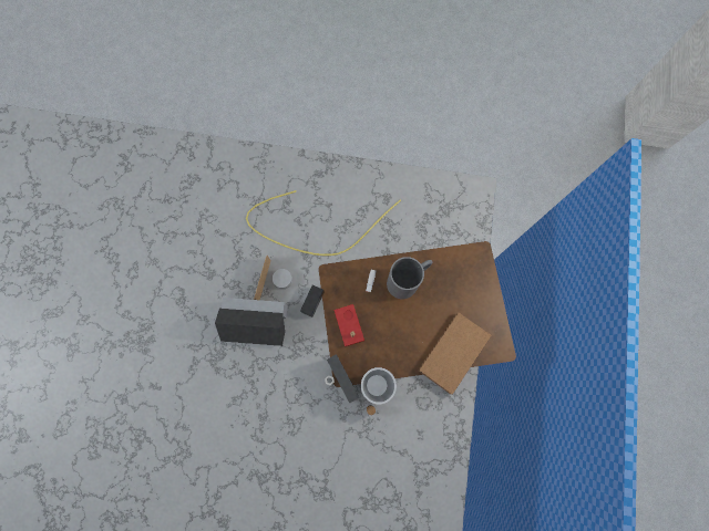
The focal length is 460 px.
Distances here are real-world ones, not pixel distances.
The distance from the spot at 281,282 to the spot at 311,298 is 3.3 inches.
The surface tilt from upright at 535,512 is 0°.
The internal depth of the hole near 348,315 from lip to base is 0.2 inches.
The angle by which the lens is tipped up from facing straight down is 14°.
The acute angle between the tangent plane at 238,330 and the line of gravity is 30°.
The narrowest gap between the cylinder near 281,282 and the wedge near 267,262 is 0.7 inches.
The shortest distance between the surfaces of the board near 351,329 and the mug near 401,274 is 3.6 inches.
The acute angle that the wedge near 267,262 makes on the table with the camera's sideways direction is 77°.
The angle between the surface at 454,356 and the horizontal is 0°.
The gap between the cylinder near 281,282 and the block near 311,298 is 2.0 inches.
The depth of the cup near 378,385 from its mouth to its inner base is 3.1 inches.
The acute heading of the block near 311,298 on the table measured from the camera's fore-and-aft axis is 24°.
